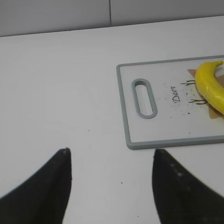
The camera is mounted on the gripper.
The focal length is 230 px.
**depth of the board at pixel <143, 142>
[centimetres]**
40.0 cm

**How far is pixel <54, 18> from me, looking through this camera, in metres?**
0.644 m

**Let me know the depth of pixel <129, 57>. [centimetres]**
57.1 cm

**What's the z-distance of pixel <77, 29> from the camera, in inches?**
26.6 in

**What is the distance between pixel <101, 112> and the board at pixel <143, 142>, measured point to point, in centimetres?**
10.9 cm

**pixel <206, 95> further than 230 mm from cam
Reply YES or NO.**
YES

